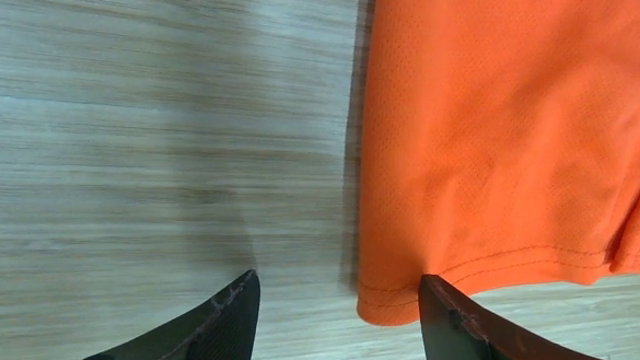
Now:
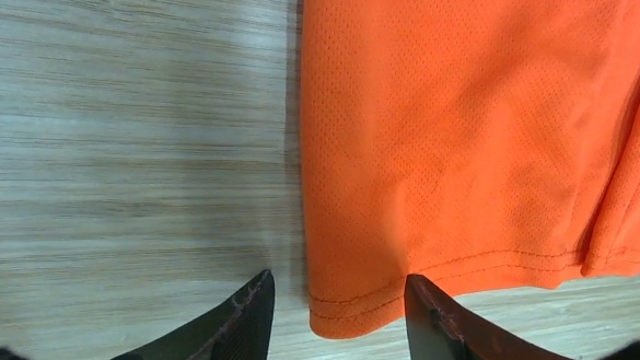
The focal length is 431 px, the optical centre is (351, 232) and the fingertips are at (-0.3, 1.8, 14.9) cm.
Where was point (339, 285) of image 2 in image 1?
[389, 274]
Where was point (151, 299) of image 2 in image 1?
[211, 282]
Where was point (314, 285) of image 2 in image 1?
[365, 273]
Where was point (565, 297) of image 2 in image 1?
[595, 293]
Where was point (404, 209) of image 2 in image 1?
[452, 203]
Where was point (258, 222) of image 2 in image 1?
[315, 212]
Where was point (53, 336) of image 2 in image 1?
[118, 314]
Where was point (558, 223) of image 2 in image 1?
[599, 221]
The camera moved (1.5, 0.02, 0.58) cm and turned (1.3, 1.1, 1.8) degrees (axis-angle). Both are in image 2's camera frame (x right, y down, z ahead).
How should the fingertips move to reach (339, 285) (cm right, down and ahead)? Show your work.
Match in image 1: (389, 274)
Lens distortion: small
With the camera's turn undone = (389, 274) rotated by (-1.3, -1.1, -1.8) degrees = (382, 283)
Shift in x = 382 − 339 = 43 px
Pixels from centre = 382 − 351 = 31 px
Depth = (focal length × move right − pixels from centre × move ahead) ÷ shift = (431 × 1.5 − 31 × 0.58) ÷ 43 = (646.5 − 17.98) ÷ 43 = 628.52 ÷ 43 = 14.6 cm
Right of the camera = (x − centre x) × depth ÷ focal length = (339 − 351) × 14.6 ÷ 431 = -0.4 cm
Down from the camera = (y − centre y) × depth ÷ focal length = (285 − 232) × 14.6 ÷ 431 = 1.8 cm
From the fingertips = (right, down, depth) − fingertips = (-0.4, 1.8, 14.6) − (-0.3, 1.8, 14.9) = (-0.1, 0.0, -0.3) cm
Between the fingers? yes
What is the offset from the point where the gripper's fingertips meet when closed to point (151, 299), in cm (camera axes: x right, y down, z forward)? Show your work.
Match in image 1: (211, 282)
Lens distortion: small
With the camera's turn undone = (211, 282) rotated by (-1.3, -1.1, -1.8) degrees = (203, 297)
Shift in x = 203 − 151 = 52 px
Pixels from centre = 203 − 351 = -148 px
Depth = (focal length × move right − pixels from centre × move ahead) ÷ shift = (431 × 1.5 − (-148) × 0.58) ÷ 52 = (646.5 − (-85.84)) ÷ 52 = 732.34 ÷ 52 = 14.1 cm
Right of the camera = (x − centre x) × depth ÷ focal length = (151 − 351) × 14.1 ÷ 431 = -6.5 cm
Down from the camera = (y − centre y) × depth ÷ focal length = (299 − 232) × 14.1 ÷ 431 = 2.2 cm
From the fingertips = (right, down, depth) − fingertips = (-6.5, 2.2, 14.1) − (-0.3, 1.8, 14.9) = (-6.2, 0.4, -0.8) cm
Between the fingers? no
